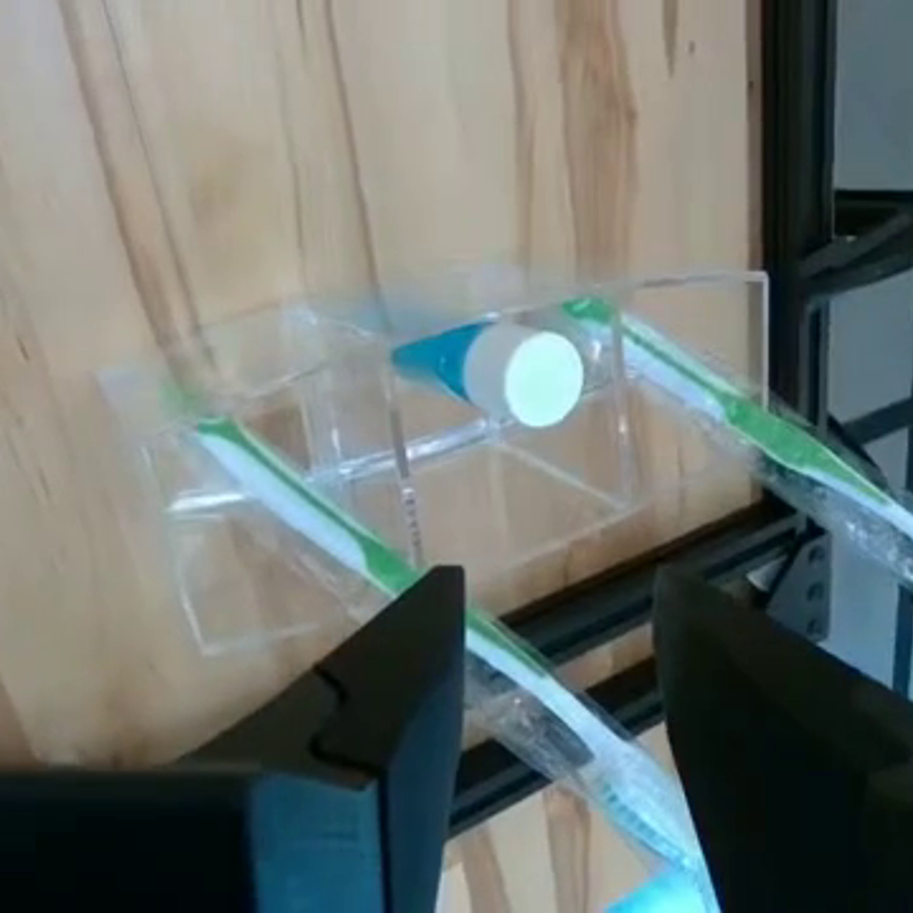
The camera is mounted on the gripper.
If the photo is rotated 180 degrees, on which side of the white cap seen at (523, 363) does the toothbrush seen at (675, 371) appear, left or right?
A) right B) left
B
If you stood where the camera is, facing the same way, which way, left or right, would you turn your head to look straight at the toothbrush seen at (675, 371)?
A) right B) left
A
